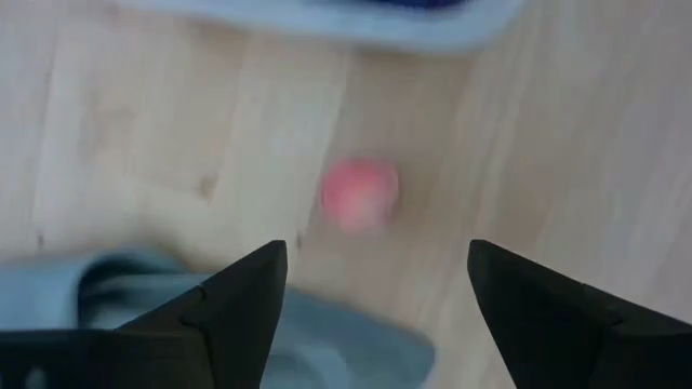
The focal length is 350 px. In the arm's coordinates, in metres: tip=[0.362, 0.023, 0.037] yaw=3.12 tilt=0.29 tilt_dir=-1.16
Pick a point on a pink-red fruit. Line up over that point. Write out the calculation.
Pink-red fruit: pixel (359, 195)
Spot straight below the gripper: (385, 233)
Gap right in the image ≈ -0.009 m
Gap up in the image ≈ 0.018 m
Image right, in the arm's axes = (cos(yaw), sin(yaw)) = (cos(3.12), sin(3.12)) = (-1.000, 0.022)
Image up, in the arm's axes = (-sin(yaw), cos(yaw)) = (-0.022, -1.000)
Move = gap right × image right + gap up × image up = -0.009 × (-1.000, 0.022) + 0.018 × (-0.022, -1.000) = (0.009, -0.018) m
Target = tip + move = (0.362, 0.023) + (0.009, -0.018) = (0.371, 0.005) m
Distance to move = √(0.009² + (-0.018)²) = 0.02012 m
Lined up already (within 0.02 m)? 0.02012 ≥ 0.02, so no
